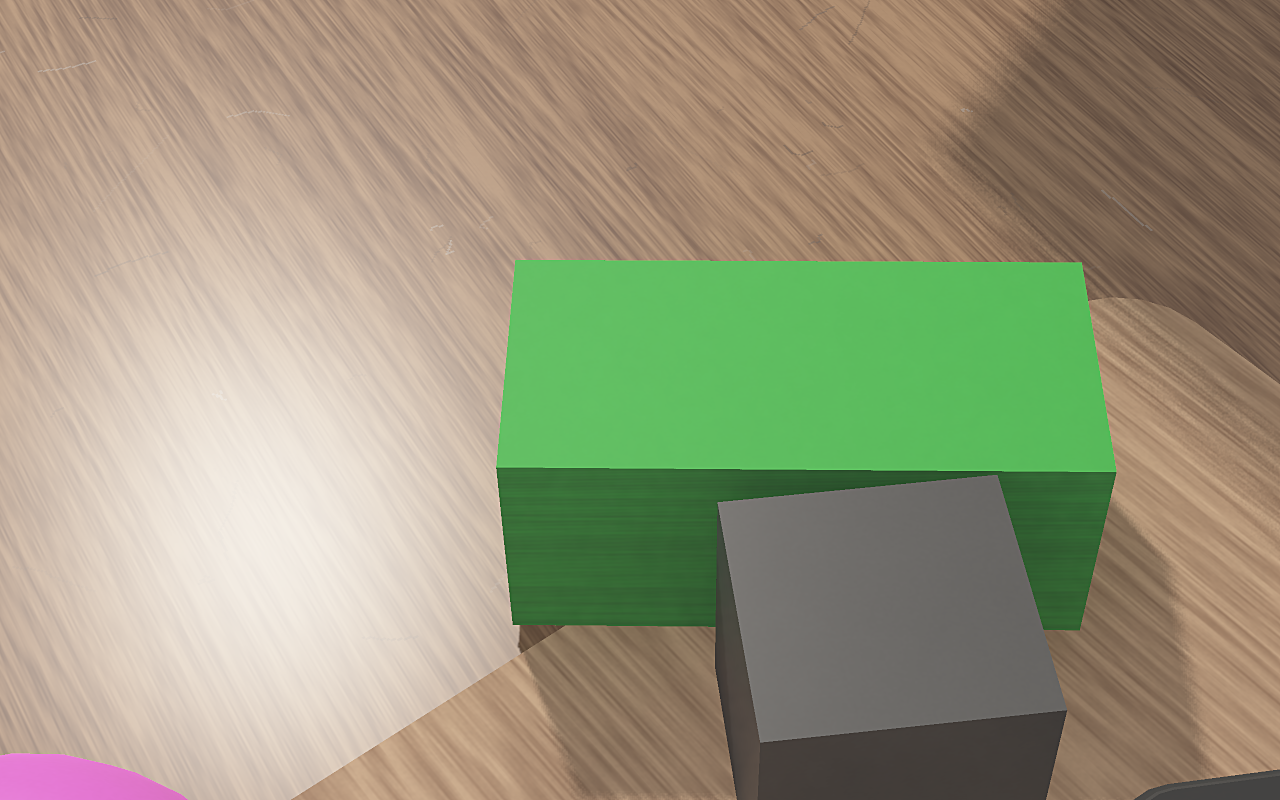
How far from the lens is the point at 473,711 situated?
0.322 metres

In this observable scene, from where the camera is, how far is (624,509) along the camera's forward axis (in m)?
0.311

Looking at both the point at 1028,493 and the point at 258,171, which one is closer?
the point at 1028,493

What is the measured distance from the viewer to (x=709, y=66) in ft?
1.412

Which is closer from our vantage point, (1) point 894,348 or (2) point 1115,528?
(1) point 894,348

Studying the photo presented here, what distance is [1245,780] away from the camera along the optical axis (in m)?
0.302

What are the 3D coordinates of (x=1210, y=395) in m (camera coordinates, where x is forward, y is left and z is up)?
(0.364, -0.099, 0.001)

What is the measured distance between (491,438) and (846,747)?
11.1 cm

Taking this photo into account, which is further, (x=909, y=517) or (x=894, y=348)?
(x=894, y=348)

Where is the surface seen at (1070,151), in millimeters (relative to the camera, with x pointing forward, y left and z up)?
(411, -84, 49)

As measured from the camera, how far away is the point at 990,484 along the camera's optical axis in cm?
29.9

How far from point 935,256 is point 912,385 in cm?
8.3

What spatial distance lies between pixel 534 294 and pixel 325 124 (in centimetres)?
11.0

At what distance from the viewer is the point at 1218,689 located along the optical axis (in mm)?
323

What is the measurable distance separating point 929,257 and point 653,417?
0.330 feet

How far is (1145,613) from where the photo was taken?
0.333m

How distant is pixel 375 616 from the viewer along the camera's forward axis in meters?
0.338
